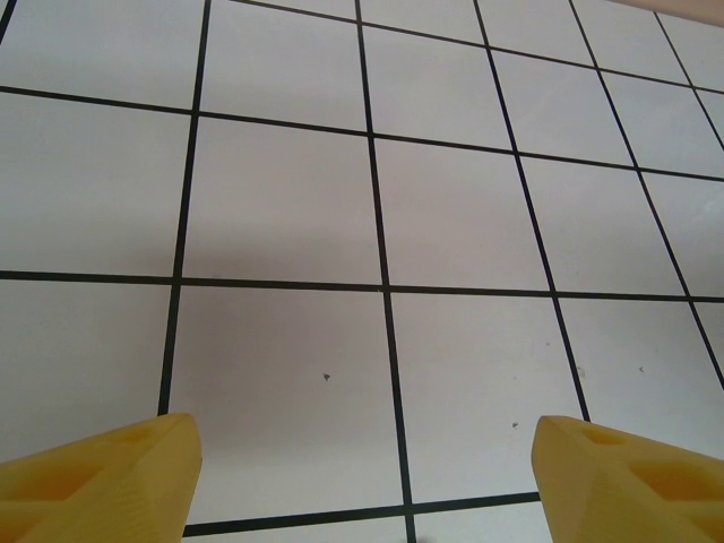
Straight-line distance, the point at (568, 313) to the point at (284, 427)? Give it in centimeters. approx. 16.6cm
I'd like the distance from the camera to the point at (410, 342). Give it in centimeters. approx. 21.8cm
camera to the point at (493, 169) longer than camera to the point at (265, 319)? yes
